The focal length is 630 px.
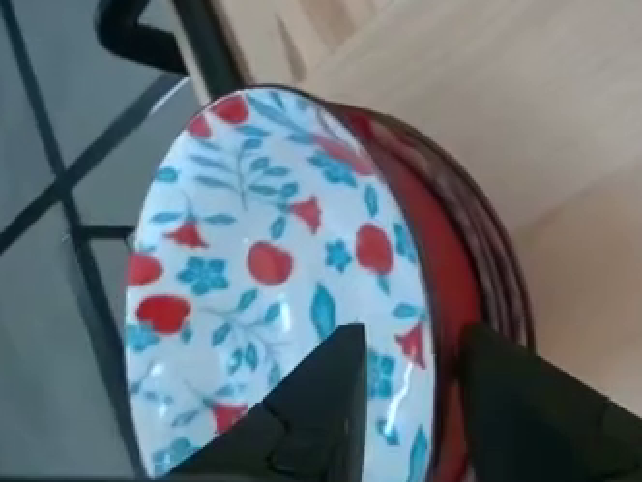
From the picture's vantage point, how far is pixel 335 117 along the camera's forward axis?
14.4cm

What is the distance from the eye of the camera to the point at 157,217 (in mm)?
181

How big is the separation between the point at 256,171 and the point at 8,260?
2465mm

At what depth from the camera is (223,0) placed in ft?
1.524

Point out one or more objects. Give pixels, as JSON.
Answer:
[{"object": "stacked red-outside floral bowls", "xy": [300, 260]}]

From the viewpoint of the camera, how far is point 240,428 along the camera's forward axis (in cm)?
6.9

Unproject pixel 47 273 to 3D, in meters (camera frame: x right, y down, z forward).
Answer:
(-0.935, 0.113, 2.208)

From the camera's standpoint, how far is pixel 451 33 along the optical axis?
200 mm

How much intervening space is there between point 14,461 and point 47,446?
248 mm

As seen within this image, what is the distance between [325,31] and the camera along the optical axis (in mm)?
408

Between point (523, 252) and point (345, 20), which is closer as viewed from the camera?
point (523, 252)

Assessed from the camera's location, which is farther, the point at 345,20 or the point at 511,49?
the point at 345,20

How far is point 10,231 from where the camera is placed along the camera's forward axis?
7.721 ft

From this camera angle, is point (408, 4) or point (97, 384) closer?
point (408, 4)

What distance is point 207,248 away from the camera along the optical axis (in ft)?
0.605

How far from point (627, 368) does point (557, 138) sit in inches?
2.72

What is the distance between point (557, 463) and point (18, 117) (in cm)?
252.8

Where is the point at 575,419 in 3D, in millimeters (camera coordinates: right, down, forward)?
(29, 20, 68)
